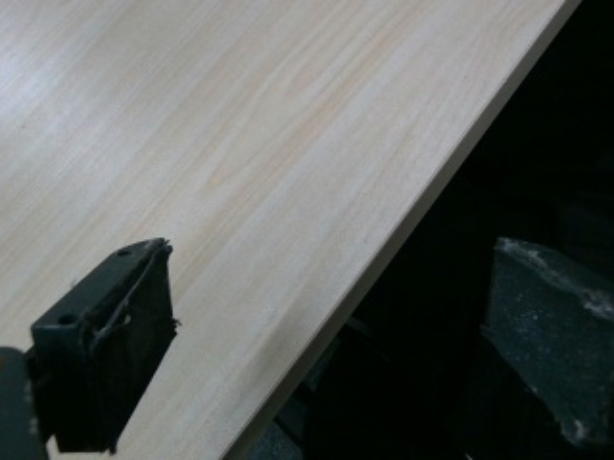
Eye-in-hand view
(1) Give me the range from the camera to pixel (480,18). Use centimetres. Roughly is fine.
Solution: about 15 centimetres
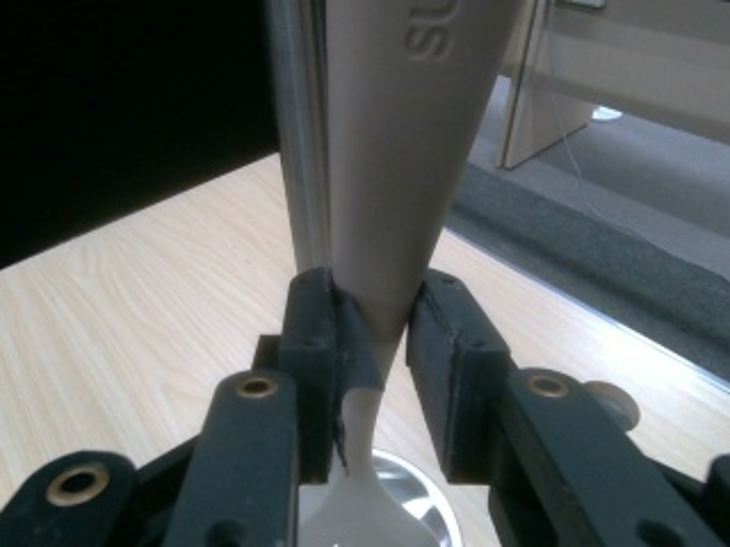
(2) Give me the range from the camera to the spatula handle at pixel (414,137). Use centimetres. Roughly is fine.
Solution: about 7 centimetres
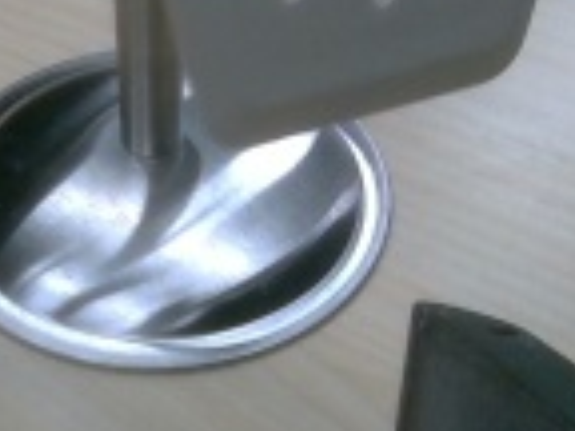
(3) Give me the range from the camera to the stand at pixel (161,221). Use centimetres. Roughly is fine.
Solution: about 27 centimetres
